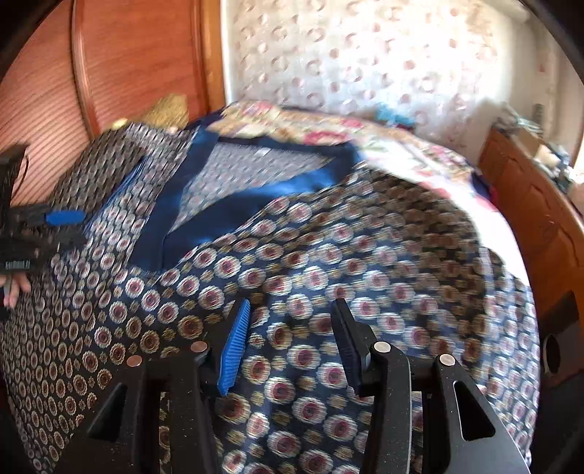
| line length the surface at (134, 98) to the surface at (96, 218) (cm) | 89.9 |
| camera range gap the surface at (368, 263) over the surface at (412, 328) (cm) | 3.7 |
| sensor-to-surface at (384, 256) distance (cm) | 16.7 |
| camera-to-surface at (134, 98) distance (cm) | 66.3 |
| depth to the surface at (279, 247) (cm) | 17.6 |
| depth reading for the surface at (96, 218) (cm) | 20.6 |
